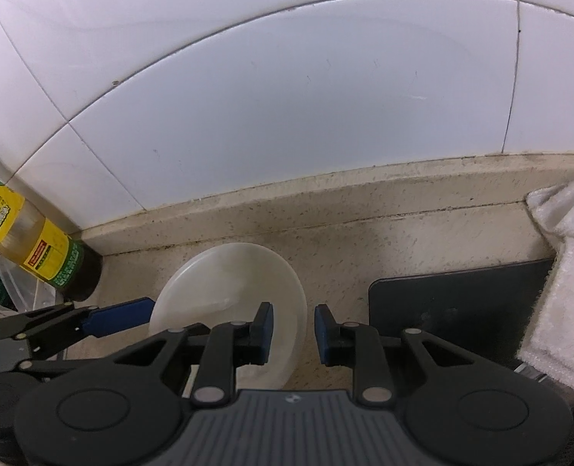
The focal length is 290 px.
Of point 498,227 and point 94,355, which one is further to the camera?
point 94,355

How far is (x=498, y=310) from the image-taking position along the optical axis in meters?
0.146

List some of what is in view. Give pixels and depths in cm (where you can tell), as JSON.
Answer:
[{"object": "flat dark grey mat", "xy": [458, 307], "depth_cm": 15.8}, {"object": "glossy white tiled wall", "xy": [290, 112], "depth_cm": 17.3}, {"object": "rumpled white towel", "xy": [566, 296]}]

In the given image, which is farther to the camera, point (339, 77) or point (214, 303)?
point (214, 303)

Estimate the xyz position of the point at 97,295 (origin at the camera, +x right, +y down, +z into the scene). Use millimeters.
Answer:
(-230, 73, 286)

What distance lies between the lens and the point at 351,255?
0.702 feet

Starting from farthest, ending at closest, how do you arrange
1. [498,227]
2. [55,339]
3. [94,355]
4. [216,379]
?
[94,355] → [498,227] → [55,339] → [216,379]

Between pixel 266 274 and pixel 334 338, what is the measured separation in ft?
0.272

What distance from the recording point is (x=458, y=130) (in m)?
0.165

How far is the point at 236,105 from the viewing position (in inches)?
6.67

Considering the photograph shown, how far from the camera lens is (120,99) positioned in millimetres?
161

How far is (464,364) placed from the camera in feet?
0.205

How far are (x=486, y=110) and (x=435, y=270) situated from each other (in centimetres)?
12.1

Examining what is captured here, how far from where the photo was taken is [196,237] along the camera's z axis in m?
0.269

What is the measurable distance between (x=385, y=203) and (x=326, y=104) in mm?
90

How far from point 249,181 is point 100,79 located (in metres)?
0.144

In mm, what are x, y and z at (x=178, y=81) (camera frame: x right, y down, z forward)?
(-69, -97, 153)

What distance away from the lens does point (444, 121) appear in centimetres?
16.1
